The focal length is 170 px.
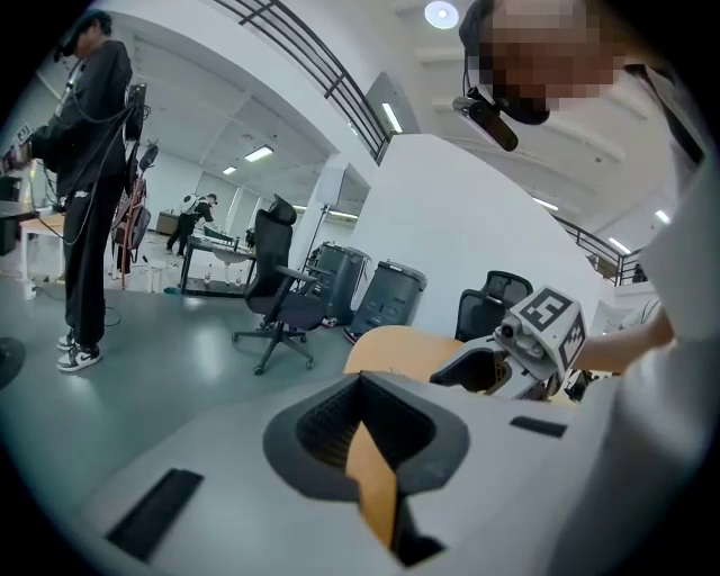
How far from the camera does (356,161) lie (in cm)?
260.8

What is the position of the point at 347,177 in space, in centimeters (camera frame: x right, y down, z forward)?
(-29.2, -231.1, 323.2)

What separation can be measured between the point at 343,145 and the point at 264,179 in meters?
3.50

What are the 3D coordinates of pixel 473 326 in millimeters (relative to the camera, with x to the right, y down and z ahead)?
(787, 292, 1039)

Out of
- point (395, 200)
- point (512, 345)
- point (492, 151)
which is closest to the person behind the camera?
point (512, 345)

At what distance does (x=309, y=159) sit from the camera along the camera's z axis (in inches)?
117.15

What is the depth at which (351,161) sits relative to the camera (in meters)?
2.54

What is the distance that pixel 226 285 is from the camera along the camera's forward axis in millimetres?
2032

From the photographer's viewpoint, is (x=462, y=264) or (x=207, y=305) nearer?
(x=207, y=305)

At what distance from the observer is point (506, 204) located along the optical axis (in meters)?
2.04

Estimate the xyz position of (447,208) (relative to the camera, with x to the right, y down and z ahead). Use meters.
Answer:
(1.424, -1.266, 2.465)

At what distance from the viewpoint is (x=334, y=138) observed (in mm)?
2086

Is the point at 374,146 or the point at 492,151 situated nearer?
the point at 374,146

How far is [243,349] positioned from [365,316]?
1.41 metres

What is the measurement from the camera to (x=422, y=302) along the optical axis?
99.68 inches

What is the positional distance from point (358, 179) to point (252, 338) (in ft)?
10.64

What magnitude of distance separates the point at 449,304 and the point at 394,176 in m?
2.60

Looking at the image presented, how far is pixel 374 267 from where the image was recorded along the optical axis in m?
2.95

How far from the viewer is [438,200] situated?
2538 mm

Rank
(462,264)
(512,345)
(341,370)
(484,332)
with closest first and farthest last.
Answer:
(512,345) < (484,332) < (341,370) < (462,264)

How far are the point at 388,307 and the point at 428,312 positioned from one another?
2.797 ft

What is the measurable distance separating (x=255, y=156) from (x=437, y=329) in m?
4.75

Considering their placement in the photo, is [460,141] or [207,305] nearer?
[207,305]
